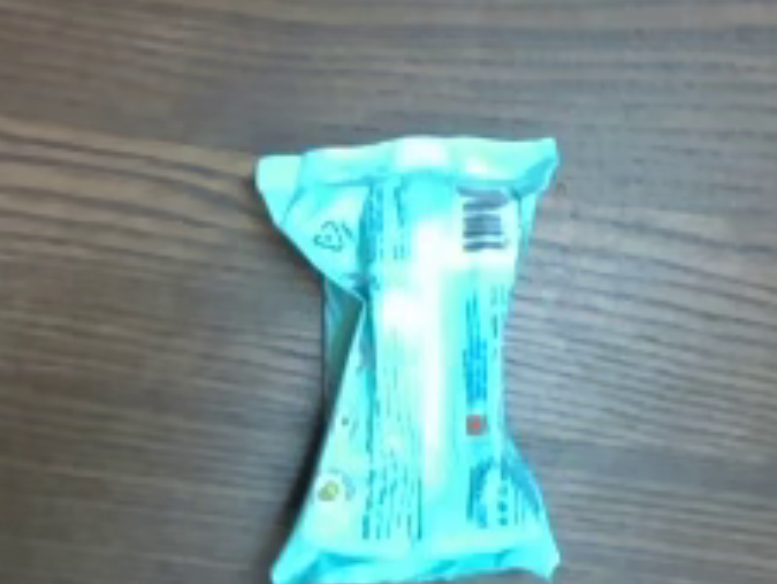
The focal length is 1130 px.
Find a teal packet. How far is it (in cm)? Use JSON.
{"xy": [409, 212], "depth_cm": 30.4}
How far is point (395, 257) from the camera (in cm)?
30.2
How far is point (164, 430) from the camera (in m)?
0.328
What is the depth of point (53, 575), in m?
0.325
